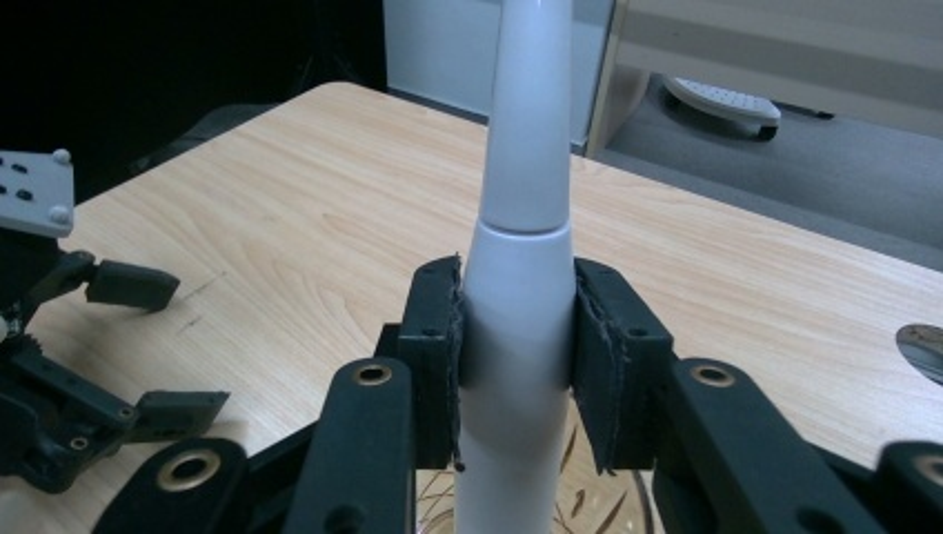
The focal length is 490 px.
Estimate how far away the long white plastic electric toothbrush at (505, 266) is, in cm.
8.9
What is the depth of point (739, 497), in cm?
5.0
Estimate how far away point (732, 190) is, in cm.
143.5
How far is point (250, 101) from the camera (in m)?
1.546
